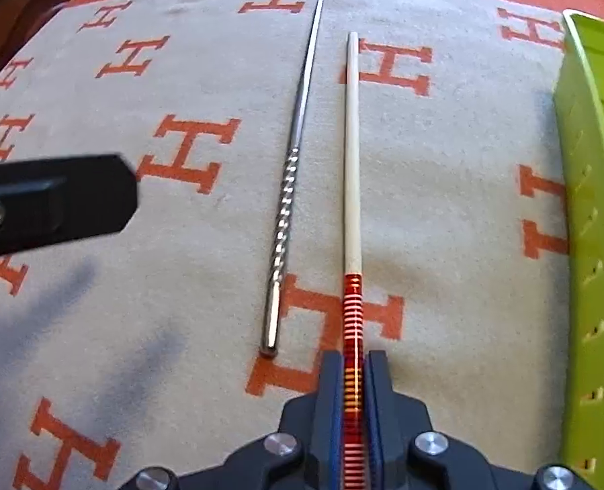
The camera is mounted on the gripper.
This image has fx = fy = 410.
Now determine: the red-banded chopstick at [351, 170] or the point at [397, 390], which is farther from the camera? Reply in plain English.
The red-banded chopstick at [351, 170], I'd say.

Is the metal chopstick at [291, 170] less than 80 mm from the camera? Yes or no?
no

depth check: the green tray at [593, 197] beyond the point at [9, 262]? Yes or no?
no

Which one is closer to the lens, the point at [295, 125] or the point at [159, 452], in this image? Reply in plain English.
The point at [159, 452] is closer.

